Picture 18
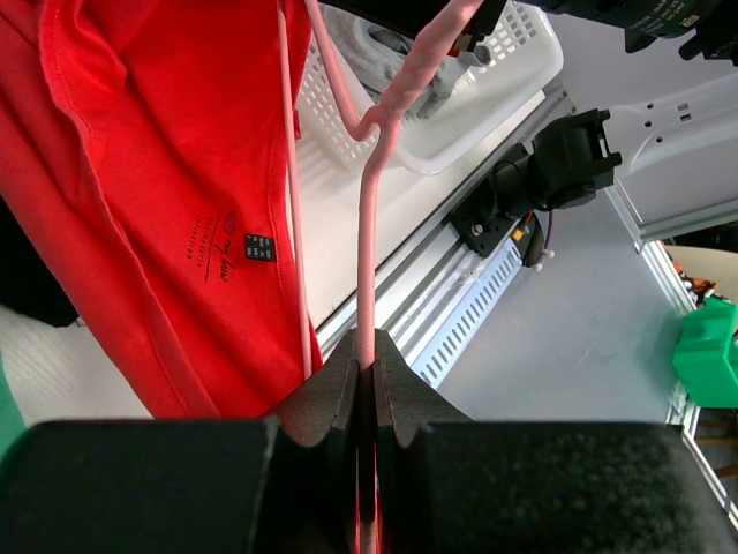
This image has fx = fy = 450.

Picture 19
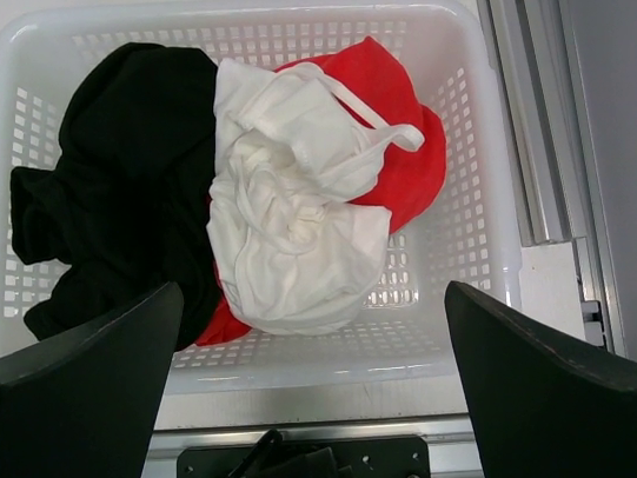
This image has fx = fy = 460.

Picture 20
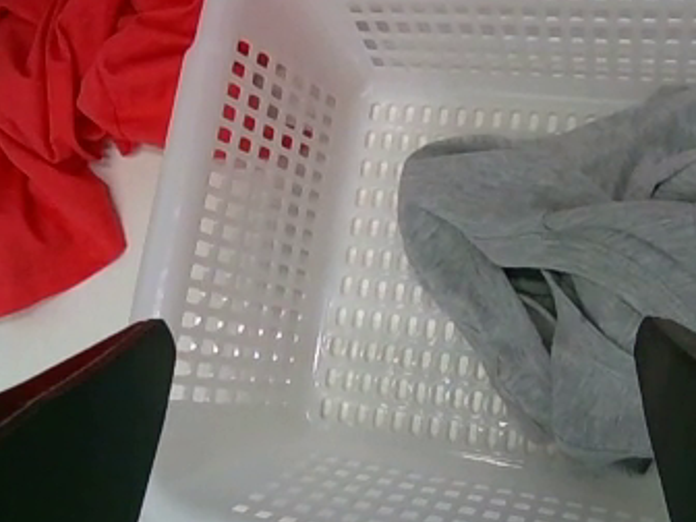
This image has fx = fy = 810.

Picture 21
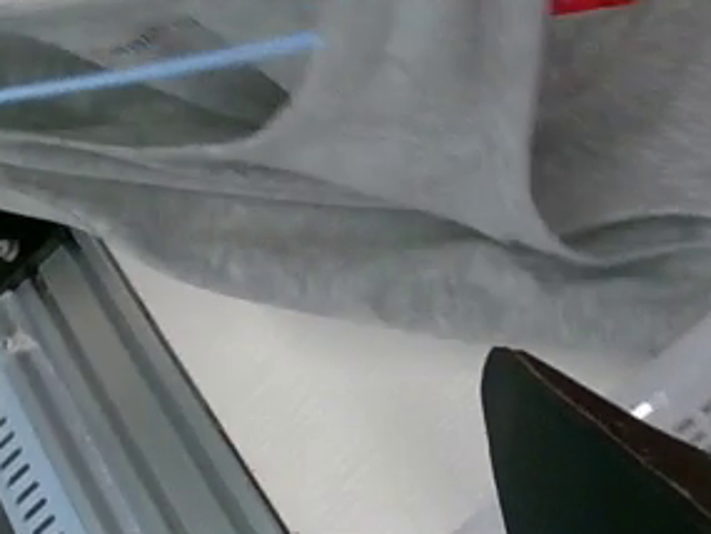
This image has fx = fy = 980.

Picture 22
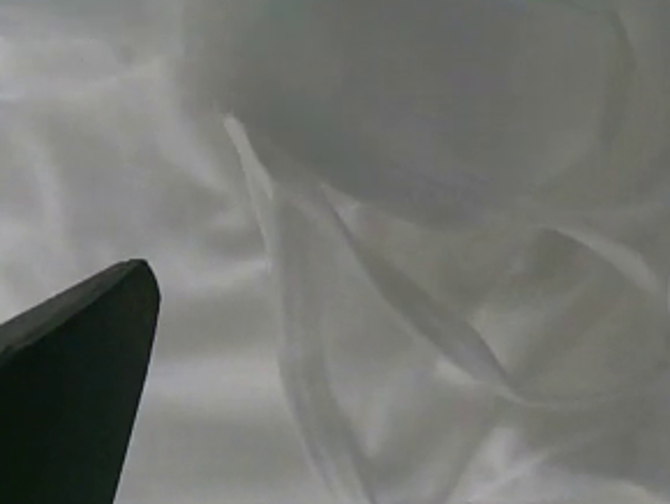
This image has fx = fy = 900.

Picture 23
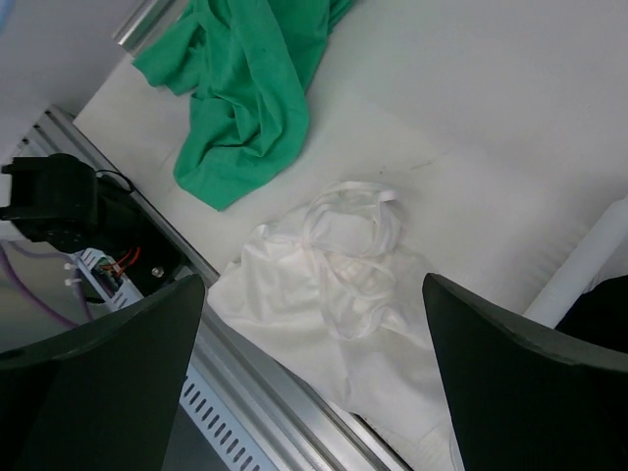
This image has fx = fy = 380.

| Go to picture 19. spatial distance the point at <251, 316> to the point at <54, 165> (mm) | 207 |
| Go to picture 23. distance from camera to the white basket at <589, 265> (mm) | 236 |
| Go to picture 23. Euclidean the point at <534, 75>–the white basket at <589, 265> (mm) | 240 |
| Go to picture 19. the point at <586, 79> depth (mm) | 428 |
